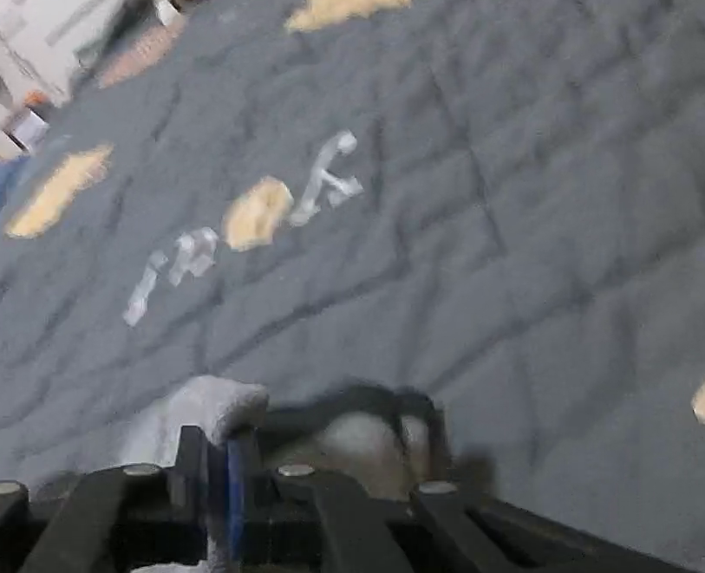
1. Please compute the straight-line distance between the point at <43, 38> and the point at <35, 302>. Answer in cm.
146.8cm
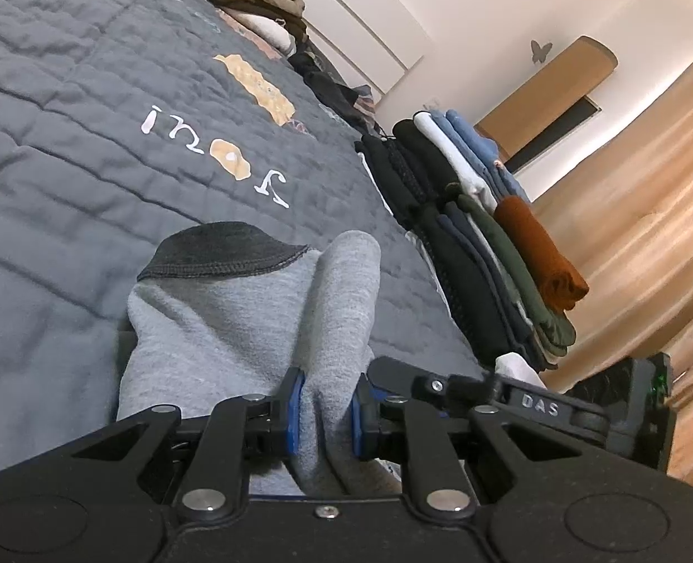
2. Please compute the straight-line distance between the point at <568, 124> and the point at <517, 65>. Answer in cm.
46.8cm
